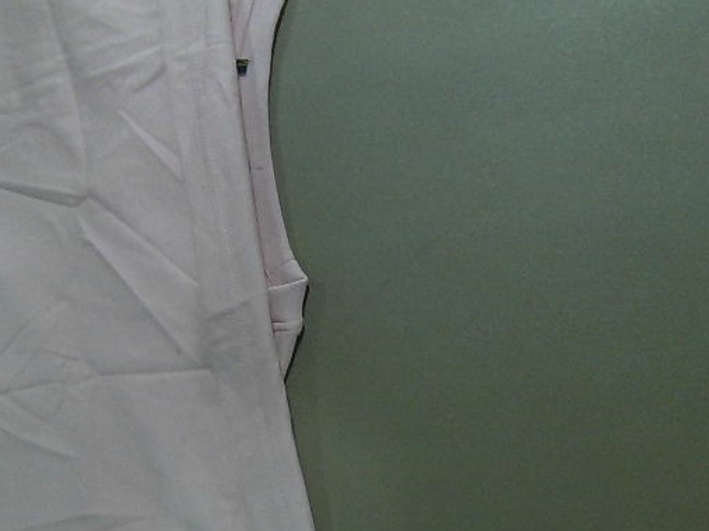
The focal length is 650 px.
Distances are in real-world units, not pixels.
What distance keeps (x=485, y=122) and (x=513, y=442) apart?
5.41 inches

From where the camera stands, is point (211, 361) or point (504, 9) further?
point (211, 361)

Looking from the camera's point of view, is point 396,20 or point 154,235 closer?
point 396,20

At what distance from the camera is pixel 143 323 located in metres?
0.319

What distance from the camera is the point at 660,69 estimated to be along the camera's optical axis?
0.263 meters

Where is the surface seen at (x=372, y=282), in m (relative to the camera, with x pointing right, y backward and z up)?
(0.008, -0.289, -0.008)

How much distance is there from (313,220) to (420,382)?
89 mm

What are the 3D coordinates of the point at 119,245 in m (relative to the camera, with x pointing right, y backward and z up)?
(-0.117, -0.327, 0.010)

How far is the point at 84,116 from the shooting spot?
341mm

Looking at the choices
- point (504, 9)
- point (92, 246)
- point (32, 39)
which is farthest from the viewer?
point (32, 39)

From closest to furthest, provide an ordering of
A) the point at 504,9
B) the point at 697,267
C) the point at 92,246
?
the point at 697,267, the point at 504,9, the point at 92,246

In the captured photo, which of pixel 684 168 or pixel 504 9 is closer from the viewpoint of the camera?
pixel 684 168

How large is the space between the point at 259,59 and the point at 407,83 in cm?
7.5

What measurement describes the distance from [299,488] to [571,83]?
212 mm

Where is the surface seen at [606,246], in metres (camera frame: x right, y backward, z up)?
(0.103, -0.262, 0.008)

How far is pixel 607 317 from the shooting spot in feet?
0.849

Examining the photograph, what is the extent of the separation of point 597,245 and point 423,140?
0.088 metres

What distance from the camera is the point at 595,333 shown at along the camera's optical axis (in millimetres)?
259

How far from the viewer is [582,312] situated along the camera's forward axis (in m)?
0.262

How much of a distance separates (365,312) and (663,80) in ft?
0.516

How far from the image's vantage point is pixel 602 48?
0.889 ft

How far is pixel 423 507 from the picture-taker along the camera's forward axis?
27.1 centimetres

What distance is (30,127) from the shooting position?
0.350 metres
